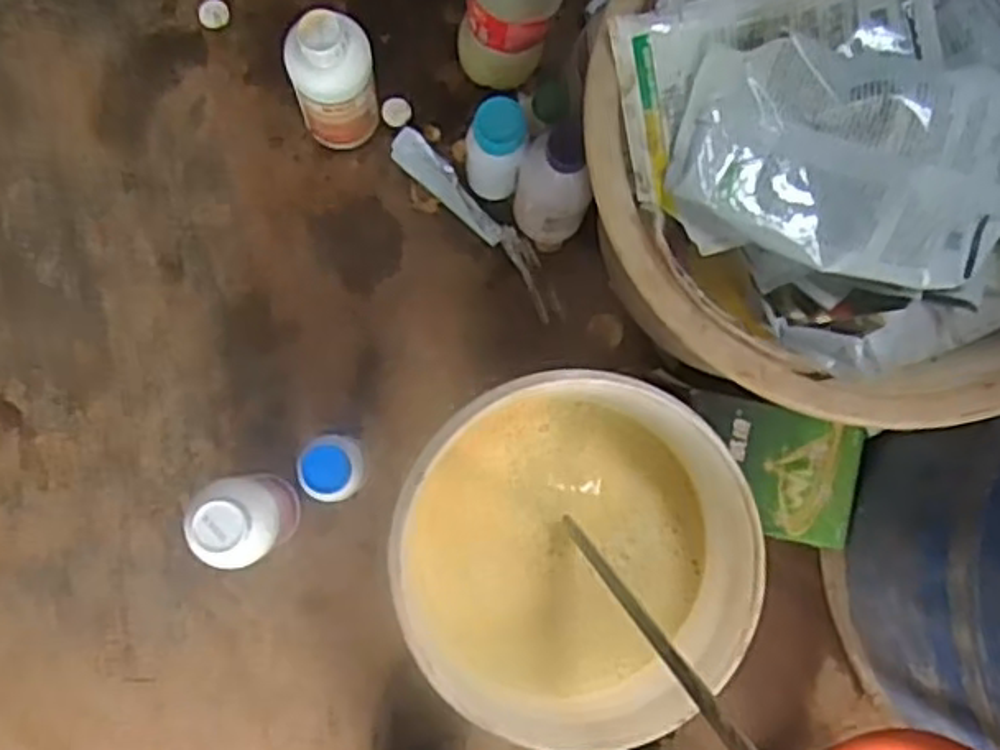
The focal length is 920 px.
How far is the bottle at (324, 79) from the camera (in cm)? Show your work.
Edges: (315, 7), (351, 149)
True size: about 16.3 cm
Size in the image = sqrt((351 - 315)^2 + (149 - 7)^2) = 146 px
Distance = focal length * true size / size in the image = 920 * 16.3 / 146 = 102.7 cm
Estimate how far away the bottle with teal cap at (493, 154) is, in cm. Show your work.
Edges: (509, 96), (482, 199)
True size: about 12.2 cm
Size in the image = sqrt((509 - 482)^2 + (199 - 96)^2) = 106 px
Distance = focal length * true size / size in the image = 920 * 12.2 / 106 = 105.9 cm
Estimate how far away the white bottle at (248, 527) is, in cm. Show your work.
Edges: (182, 521), (299, 521)
True size: about 12.5 cm
Size in the image = 299 - 182 = 117 px
Distance = focal length * true size / size in the image = 920 * 12.5 / 117 = 98.3 cm
